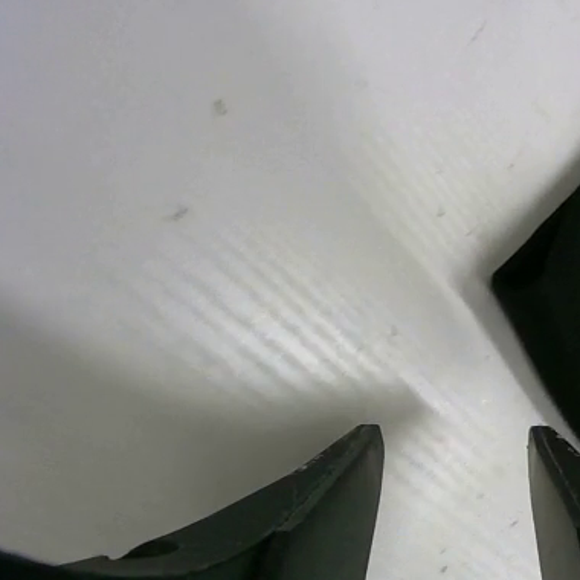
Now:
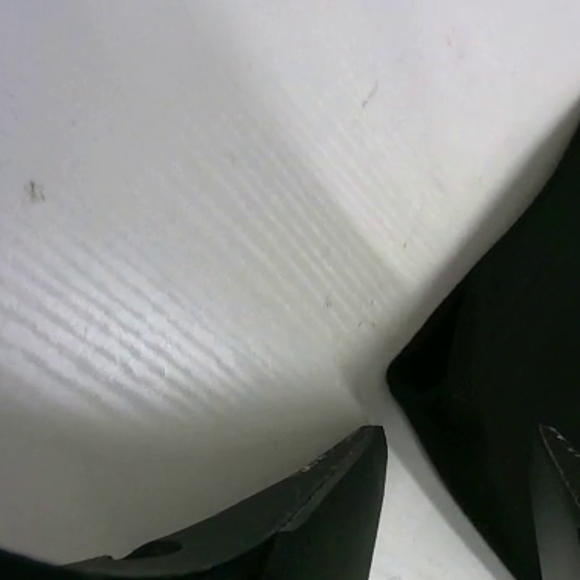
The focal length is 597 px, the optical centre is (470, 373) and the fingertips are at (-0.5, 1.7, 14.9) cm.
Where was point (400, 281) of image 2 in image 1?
[506, 199]
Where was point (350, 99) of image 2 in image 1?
[460, 35]
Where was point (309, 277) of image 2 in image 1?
[423, 188]
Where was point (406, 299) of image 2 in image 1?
[511, 215]
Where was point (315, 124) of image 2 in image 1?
[429, 57]
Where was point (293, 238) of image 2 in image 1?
[411, 155]
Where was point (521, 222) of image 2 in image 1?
out of view
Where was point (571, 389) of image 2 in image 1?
out of view
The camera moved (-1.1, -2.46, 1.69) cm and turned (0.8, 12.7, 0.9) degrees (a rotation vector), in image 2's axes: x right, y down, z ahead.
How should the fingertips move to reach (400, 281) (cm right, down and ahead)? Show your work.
Match in image 1: (506, 199)
Lens distortion: small
Corrected for the turn = (506, 199) rotated by (-0.8, -12.7, -0.9) degrees = (370, 207)
Shift in y = 207 - 281 = -74 px
Pixels from centre = 207 - 373 = -166 px
Depth = (focal length * move down - pixels from centre * move ahead) / shift = (597 * (-2.46) - (-166) * 1.69) / (-74) = (-1468.62 - (-280.54)) / (-74) = -1188.08 / (-74) = 16.1 cm
Right of the camera = (x - centre x) * depth / focal length = (400 - 470) * 16.1 / 597 = -1.9 cm
Down from the camera = (y - centre y) * depth / focal length = (281 - 373) * 16.1 / 597 = -2.5 cm
From the fingertips = (right, down, depth) - fingertips = (-1.9, -2.5, 16.1) - (-0.5, 1.7, 14.9) = (-1.4, -4.2, 1.2) cm
Between the fingers? no
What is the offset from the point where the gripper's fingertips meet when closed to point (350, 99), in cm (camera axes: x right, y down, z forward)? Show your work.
Match in image 1: (460, 35)
Lens distortion: small
Corrected for the turn = (460, 35) rotated by (-0.8, -12.7, -0.9) degrees = (320, 37)
Shift in y = 37 - 99 = -62 px
Pixels from centre = 37 - 373 = -336 px
Depth = (focal length * move down - pixels from centre * move ahead) / shift = (597 * (-2.46) - (-336) * 1.69) / (-62) = (-1468.62 - (-567.84)) / (-62) = -900.78 / (-62) = 14.5 cm
Right of the camera = (x - centre x) * depth / focal length = (350 - 470) * 14.5 / 597 = -2.9 cm
Down from the camera = (y - centre y) * depth / focal length = (99 - 373) * 14.5 / 597 = -6.7 cm
From the fingertips = (right, down, depth) - fingertips = (-2.9, -6.7, 14.5) - (-0.5, 1.7, 14.9) = (-2.4, -8.4, -0.4) cm
Between the fingers? no
